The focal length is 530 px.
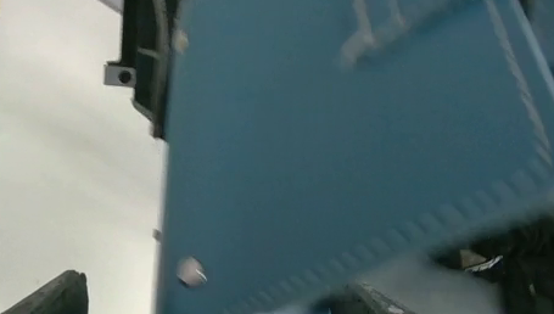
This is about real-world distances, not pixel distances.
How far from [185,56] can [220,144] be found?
35 mm

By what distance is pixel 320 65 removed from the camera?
11.1cm

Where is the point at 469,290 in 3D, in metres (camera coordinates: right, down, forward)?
(0.319, 0.225, 0.904)

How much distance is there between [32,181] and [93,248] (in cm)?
10.7

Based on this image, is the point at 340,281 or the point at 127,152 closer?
the point at 340,281

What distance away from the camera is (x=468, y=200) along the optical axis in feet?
0.267

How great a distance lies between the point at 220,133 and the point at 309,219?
36mm

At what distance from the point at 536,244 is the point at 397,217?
0.954 m

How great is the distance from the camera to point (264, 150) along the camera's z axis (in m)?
0.114

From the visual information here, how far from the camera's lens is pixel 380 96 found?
0.324 feet

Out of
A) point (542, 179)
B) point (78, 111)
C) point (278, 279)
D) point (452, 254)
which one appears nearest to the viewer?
point (542, 179)

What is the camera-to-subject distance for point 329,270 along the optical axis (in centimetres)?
9.4

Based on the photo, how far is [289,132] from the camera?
0.111 metres

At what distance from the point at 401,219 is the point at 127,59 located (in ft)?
0.627

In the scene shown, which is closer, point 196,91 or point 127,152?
point 196,91

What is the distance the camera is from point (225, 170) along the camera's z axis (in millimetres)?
120

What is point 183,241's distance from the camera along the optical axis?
0.121 meters

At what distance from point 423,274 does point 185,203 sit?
0.800m

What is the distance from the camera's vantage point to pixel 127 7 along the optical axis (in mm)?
242

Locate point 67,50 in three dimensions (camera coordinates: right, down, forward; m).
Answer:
(-0.299, -0.152, 0.737)

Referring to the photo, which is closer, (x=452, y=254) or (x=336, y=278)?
(x=336, y=278)

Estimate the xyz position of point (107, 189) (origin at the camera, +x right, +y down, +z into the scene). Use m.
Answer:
(-0.210, 0.040, 0.632)

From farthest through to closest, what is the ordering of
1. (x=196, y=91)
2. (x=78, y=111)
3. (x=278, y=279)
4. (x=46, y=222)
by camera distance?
(x=78, y=111) → (x=46, y=222) → (x=196, y=91) → (x=278, y=279)
